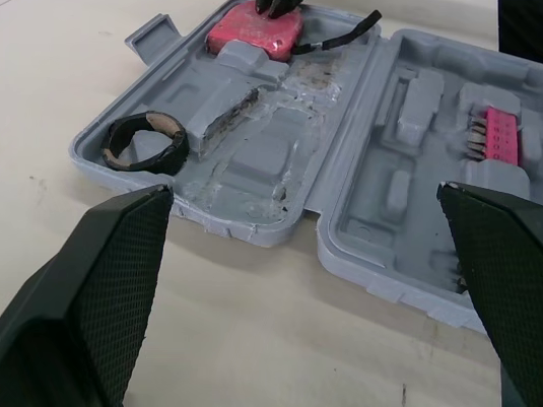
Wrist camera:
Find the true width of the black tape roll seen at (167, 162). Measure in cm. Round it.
4cm

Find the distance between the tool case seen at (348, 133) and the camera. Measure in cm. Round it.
22cm

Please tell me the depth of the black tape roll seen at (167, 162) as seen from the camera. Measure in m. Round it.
0.20m

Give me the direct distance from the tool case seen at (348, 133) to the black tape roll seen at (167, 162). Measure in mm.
96mm

